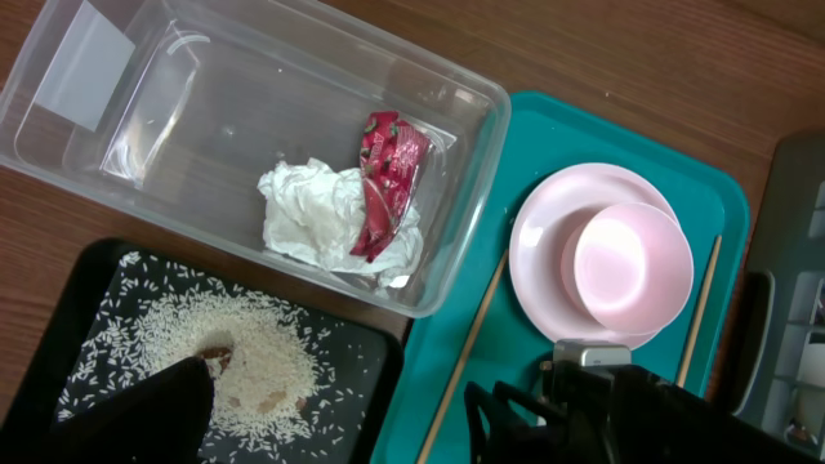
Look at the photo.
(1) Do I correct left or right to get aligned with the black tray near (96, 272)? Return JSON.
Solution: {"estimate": "left"}
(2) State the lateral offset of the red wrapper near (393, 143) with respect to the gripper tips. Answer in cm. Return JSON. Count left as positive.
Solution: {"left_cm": 1.7}
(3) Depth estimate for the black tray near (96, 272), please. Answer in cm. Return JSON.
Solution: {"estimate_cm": 35.3}
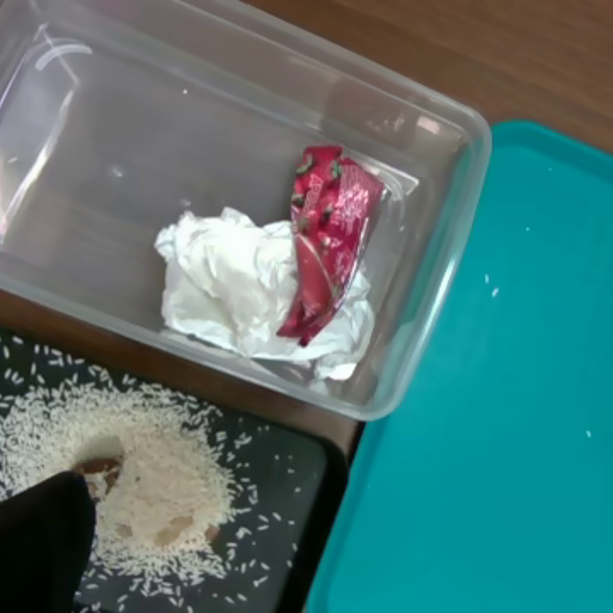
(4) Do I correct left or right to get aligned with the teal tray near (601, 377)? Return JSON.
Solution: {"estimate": "right"}
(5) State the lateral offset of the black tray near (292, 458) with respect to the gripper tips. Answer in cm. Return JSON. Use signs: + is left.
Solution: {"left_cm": 4.6}
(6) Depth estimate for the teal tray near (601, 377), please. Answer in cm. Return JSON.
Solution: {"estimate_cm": 41.9}
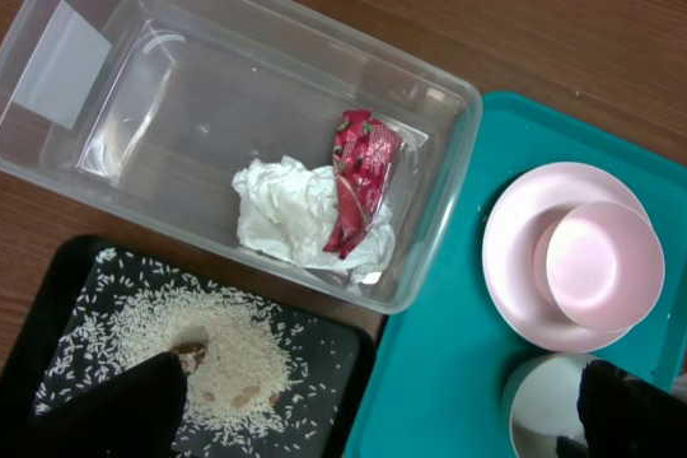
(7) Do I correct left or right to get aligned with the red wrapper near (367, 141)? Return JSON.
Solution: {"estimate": "left"}
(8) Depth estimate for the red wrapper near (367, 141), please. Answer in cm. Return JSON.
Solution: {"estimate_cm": 35.9}
